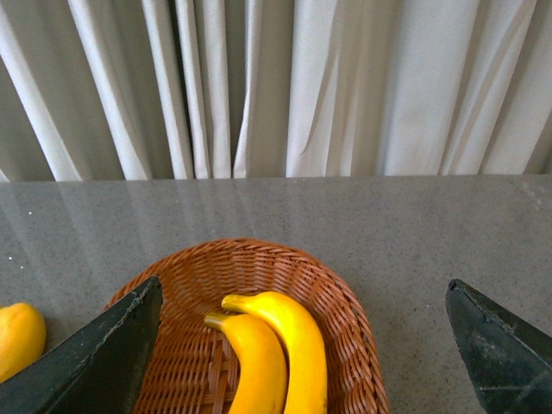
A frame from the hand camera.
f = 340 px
The planar move that aligns the end effector with the apple basket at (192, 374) is 8 centimeters to the left and 21 centimeters down.
Straight-line range from the fingertips to the banana at (297, 331): 22 centimeters.
